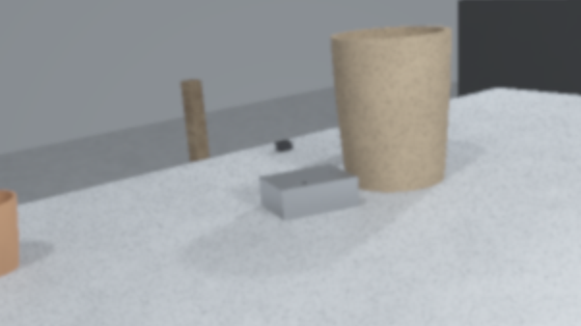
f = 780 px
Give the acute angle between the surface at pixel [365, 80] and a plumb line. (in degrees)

2

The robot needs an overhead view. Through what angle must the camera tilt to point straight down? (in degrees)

76

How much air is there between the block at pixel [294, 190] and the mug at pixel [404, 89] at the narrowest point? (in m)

0.017

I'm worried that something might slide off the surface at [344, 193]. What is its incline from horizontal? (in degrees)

90

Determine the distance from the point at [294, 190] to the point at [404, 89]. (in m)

0.115

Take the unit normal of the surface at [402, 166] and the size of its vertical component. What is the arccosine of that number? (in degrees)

86

